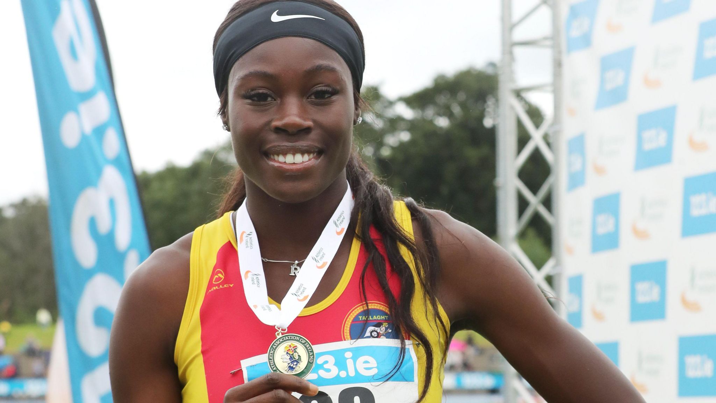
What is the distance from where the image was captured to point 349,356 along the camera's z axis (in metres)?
1.47

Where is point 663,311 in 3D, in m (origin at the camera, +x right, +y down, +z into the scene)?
(1.71, 0.61, 4.20)

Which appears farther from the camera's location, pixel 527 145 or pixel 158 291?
pixel 527 145

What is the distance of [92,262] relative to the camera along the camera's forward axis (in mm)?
3426

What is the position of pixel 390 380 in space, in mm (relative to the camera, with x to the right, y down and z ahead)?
(64, 350, 1466)

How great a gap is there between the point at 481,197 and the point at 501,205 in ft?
109

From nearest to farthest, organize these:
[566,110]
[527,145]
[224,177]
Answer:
[224,177] → [566,110] → [527,145]

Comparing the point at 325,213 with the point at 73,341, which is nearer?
the point at 325,213

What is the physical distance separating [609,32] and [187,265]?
391 centimetres

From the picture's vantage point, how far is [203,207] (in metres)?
44.0

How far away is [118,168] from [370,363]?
2.48 m

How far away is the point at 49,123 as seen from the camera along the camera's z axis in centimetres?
334

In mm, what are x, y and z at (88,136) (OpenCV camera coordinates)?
(-1238, -298, 3447)

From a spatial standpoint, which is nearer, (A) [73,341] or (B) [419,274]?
(B) [419,274]

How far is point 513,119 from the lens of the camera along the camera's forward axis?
583cm

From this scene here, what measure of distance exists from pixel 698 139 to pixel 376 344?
3.15 metres

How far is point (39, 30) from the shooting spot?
3.36 m

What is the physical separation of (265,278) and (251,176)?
0.23 m

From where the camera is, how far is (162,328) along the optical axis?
152cm

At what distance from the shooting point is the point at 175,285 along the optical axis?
5.07 ft

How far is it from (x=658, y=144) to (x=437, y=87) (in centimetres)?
3764

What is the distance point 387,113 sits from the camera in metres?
38.9

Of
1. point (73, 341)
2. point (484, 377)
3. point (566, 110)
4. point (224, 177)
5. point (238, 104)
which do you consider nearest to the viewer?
point (238, 104)
